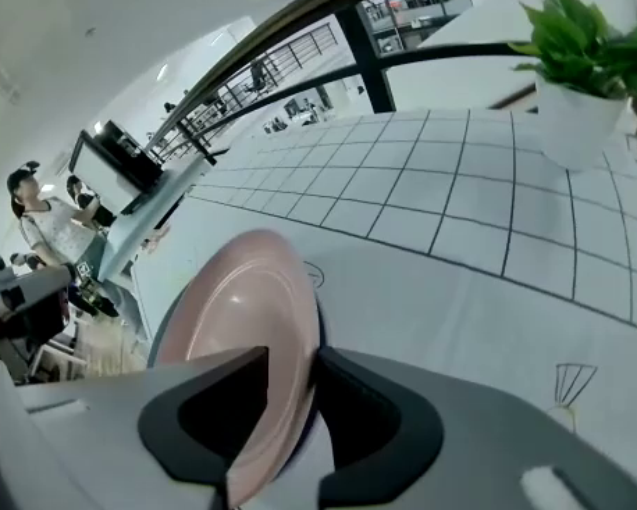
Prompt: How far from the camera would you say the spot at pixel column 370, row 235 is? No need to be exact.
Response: About 23 centimeters.

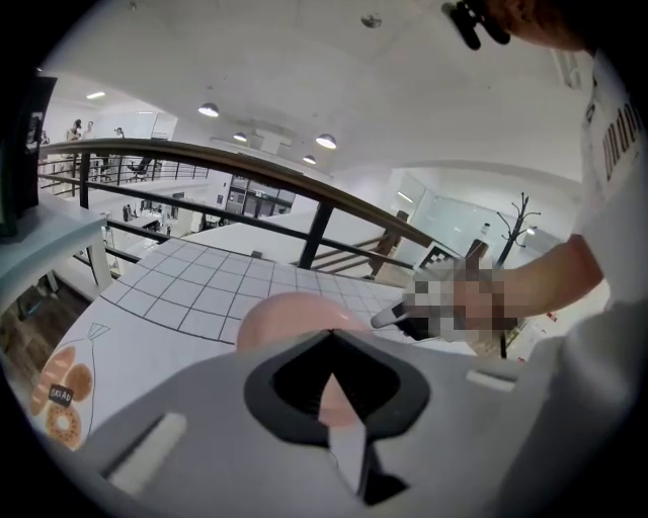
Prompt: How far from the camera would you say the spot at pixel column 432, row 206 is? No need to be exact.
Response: About 356 centimeters.

